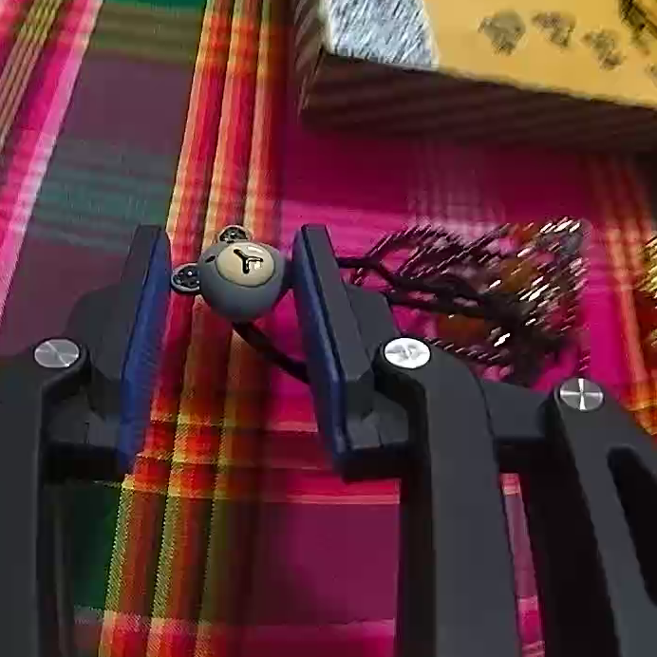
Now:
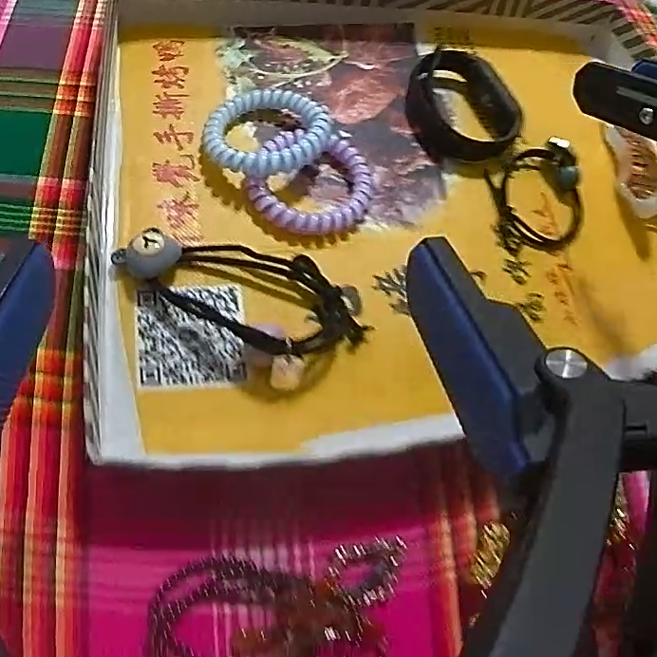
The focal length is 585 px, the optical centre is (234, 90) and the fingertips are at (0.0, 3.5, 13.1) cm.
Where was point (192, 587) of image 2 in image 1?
[397, 259]
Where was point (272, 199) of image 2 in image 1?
out of view
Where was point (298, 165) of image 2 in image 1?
out of view
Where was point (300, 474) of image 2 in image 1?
[487, 156]
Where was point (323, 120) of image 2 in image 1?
out of view
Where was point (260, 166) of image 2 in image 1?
out of view
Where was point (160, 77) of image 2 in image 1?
out of view
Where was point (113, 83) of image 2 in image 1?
out of view
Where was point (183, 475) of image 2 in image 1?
[378, 140]
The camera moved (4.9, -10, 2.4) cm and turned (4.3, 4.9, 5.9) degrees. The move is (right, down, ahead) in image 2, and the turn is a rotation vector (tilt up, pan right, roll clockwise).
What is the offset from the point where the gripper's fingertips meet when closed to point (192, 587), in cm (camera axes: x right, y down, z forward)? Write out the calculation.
In image 1: (397, 259)
Lens distortion: too large to triangulate
Depth ≈ 13.1 cm
Right of the camera ≈ -1.3 cm
Down from the camera ≈ 15.3 cm
From the fingertips = (right, down, depth) - fingertips = (-1.3, 15.3, 13.1) - (0.0, 3.5, 13.1) = (-1.3, 11.8, 0.0) cm
Would the fingertips close on that exact spot? no
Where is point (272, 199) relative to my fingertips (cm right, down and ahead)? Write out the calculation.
In image 1: out of view, so can't triangulate
Depth ≈ 22.8 cm
Right of the camera = (x - centre x) · depth / focal length = (272 - 234) · 22.8 / 585 = 1.5 cm
Down from the camera = (y - centre y) · depth / focal length = (199 - 90) · 22.8 / 585 = 4.2 cm
From the fingertips = (right, down, depth) - fingertips = (1.5, 4.2, 22.8) - (0.0, 3.5, 13.1) = (1.5, 0.7, 9.7) cm
Would the fingertips close on that exact spot? no
